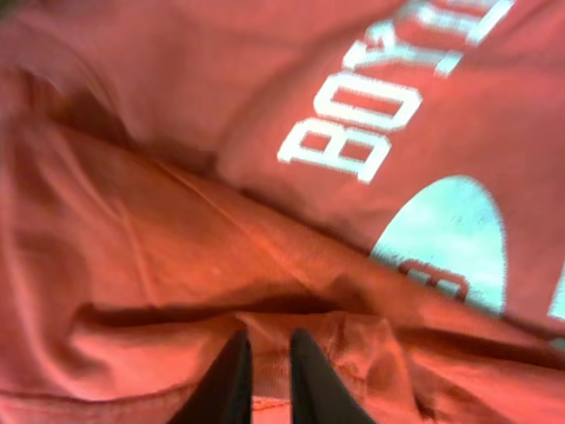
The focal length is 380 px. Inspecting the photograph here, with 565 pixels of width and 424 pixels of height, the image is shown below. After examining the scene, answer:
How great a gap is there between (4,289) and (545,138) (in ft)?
0.784

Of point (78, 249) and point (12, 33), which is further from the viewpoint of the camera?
point (12, 33)

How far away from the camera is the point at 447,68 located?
161 millimetres

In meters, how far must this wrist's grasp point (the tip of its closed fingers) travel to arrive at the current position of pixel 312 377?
0.029

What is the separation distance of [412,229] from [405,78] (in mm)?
64

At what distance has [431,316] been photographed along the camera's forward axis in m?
0.152

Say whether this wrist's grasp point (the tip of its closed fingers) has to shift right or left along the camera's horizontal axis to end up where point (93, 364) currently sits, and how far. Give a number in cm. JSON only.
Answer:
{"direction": "left", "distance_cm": 7.8}

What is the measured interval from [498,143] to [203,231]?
0.127m

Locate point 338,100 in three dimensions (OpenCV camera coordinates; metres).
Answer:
(0.024, -0.049, 0.168)

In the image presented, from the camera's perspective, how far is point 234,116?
0.575 ft

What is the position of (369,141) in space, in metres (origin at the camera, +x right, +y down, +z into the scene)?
(0.037, -0.030, 0.165)

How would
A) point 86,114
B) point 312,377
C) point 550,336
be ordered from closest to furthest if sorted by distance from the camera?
point 312,377, point 550,336, point 86,114

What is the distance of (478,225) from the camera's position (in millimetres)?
154

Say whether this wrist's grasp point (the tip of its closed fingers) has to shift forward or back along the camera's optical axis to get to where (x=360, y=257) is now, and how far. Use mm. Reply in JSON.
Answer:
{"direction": "forward", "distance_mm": 63}

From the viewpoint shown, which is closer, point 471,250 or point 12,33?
point 471,250

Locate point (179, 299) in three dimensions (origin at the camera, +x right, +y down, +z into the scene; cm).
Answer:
(-4.5, 3.8, 16.5)

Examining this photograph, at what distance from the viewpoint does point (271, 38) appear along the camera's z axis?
174mm

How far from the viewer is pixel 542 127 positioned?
0.153 m

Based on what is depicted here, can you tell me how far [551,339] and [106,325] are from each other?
0.599 ft

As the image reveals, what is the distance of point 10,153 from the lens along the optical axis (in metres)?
0.169

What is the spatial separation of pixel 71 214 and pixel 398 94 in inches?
6.03

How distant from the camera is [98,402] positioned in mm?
164

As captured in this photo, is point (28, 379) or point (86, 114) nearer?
point (28, 379)

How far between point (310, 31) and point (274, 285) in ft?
0.373

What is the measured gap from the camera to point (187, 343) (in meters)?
0.157

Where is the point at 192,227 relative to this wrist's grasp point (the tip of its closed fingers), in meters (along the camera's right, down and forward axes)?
(-0.036, -0.027, 0.071)

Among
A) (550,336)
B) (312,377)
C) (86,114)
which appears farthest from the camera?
(86,114)
